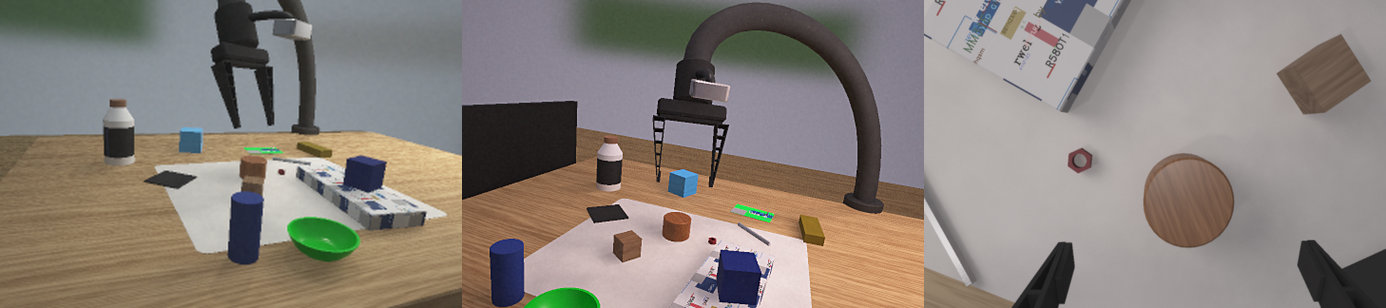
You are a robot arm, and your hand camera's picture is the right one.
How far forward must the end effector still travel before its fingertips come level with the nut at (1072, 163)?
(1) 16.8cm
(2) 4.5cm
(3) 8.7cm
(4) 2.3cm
(3) 8.7cm
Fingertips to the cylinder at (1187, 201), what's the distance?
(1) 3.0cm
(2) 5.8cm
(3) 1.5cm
(2) 5.8cm
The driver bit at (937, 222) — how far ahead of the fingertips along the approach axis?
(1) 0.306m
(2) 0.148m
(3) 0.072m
(3) 0.072m
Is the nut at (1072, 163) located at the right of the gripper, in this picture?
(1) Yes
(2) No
(2) No
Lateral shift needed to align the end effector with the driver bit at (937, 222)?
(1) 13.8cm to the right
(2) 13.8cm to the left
(2) 13.8cm to the left
